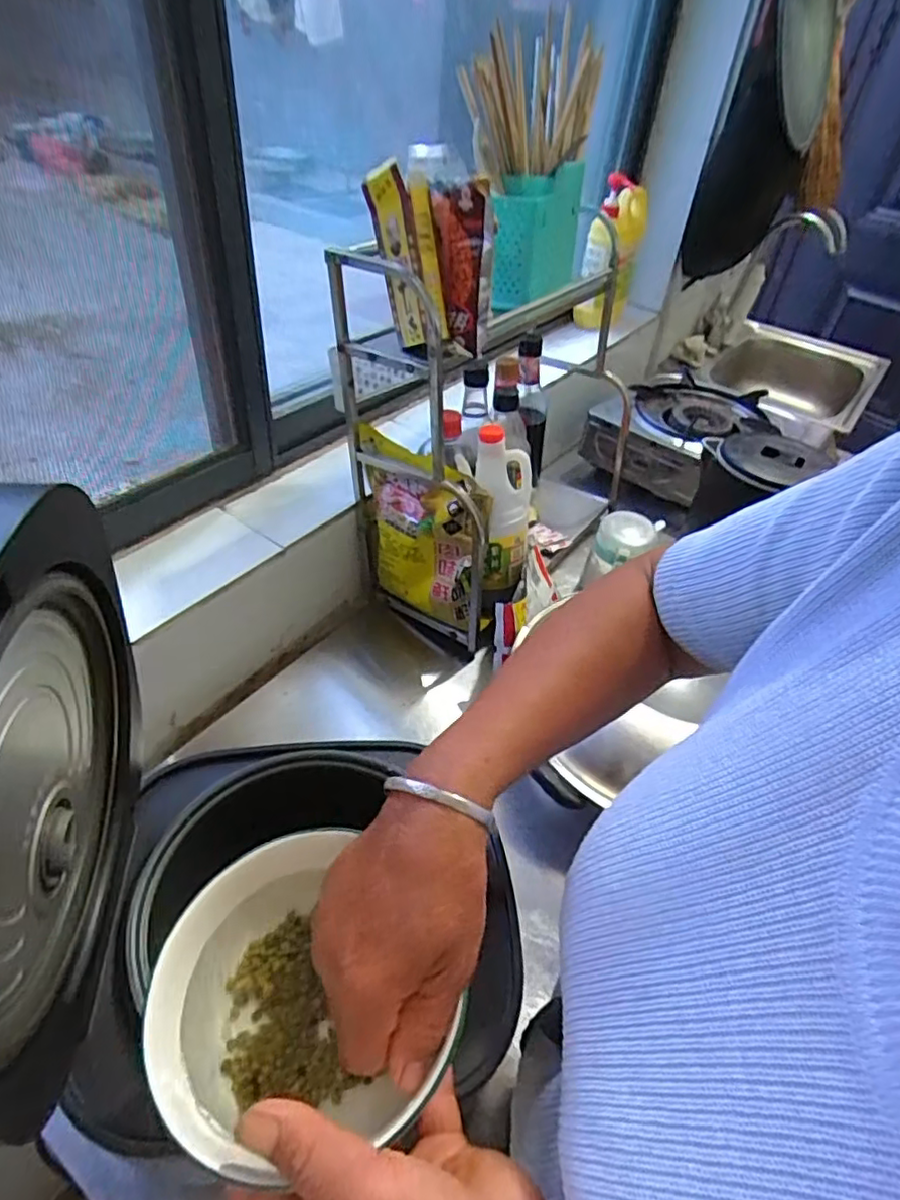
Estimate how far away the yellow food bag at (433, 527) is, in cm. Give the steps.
Edge pixels: (361, 424), (465, 631)
True span ~ 26.8 cm
Span in the image = sqrt((465 - 361)**2 + (631 - 424)**2) = 232 px
Focal length ~ 640 px
Distance from the camera = focal length * true span / span in the image = 640 * 26.8 / 232 = 73.9 cm
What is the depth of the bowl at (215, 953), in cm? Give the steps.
Edge pixels: (214, 878), (391, 1144)
True span ~ 15.3 cm
Span in the image = sqrt((391 - 214)**2 + (1144 - 878)**2) = 320 px
Distance from the camera = focal length * true span / span in the image = 640 * 15.3 / 320 = 30.6 cm
